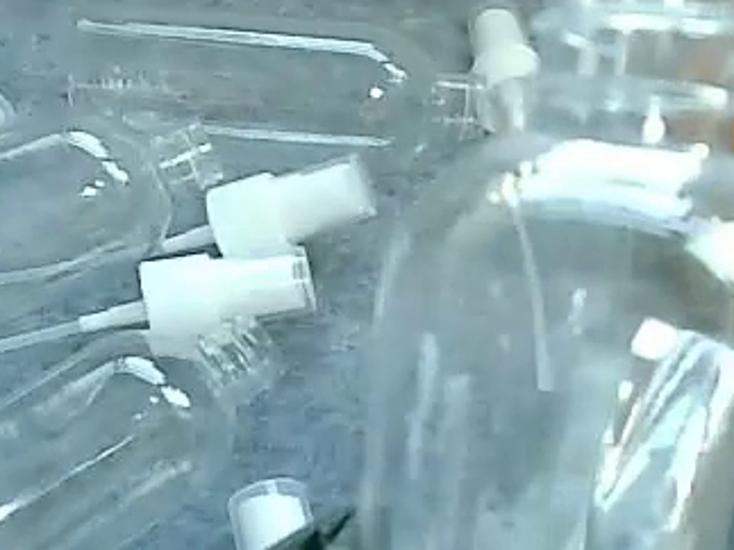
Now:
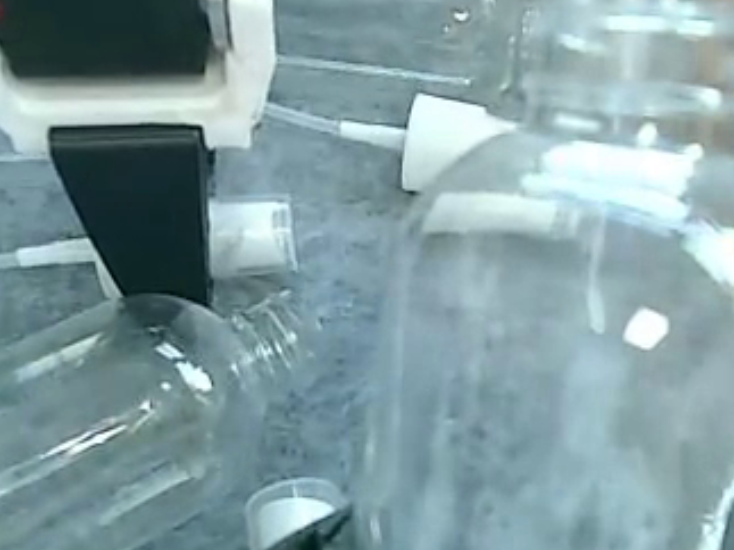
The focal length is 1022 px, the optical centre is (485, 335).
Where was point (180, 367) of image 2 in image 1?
[163, 390]
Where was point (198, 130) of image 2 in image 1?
moved
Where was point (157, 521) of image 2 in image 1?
[158, 514]
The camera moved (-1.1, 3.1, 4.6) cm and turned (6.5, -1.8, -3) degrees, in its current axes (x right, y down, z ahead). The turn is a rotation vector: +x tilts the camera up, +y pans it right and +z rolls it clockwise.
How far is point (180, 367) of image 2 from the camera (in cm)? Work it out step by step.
Same point in image 1: (163, 390)
Lens distortion: small
Without the rotation = (163, 390) rotated by (-6.5, 1.8, 3) degrees = (189, 490)
Parallax in y = 490 − 367 = 123 px
Pixels from centre = 490 − 335 = 155 px
Depth = (focal length × move down − pixels from centre × move ahead) / parallax = (1022 × 3.1 − 155 × 4.6) / 123 = (3168.2 − 713) / 123 = 2455.2 / 123 = 20.0 cm
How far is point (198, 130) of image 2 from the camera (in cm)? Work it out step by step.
Same point in image 1: it moved, so can't triangulate
Depth ≈ 15.9 cm
